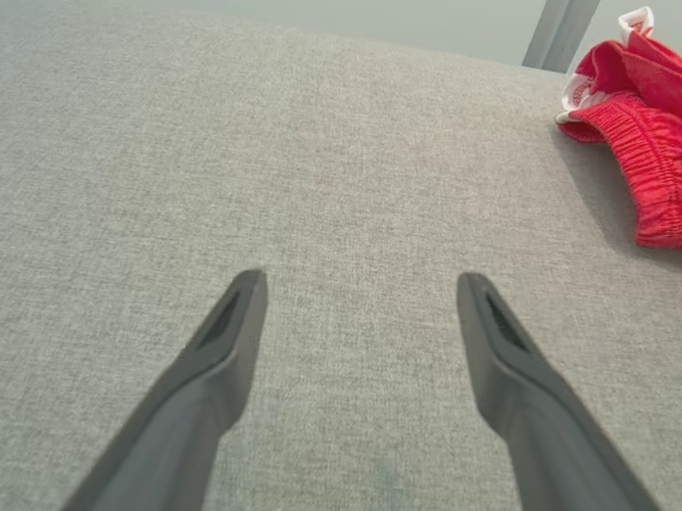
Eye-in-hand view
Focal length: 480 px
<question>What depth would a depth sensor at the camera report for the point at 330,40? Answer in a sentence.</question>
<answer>That's 0.378 m.</answer>
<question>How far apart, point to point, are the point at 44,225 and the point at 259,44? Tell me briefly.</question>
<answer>Somewhere around 0.218 m.</answer>
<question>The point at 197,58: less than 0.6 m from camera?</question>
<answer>Yes.</answer>
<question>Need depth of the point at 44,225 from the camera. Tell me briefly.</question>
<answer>Looks like 0.190 m.</answer>
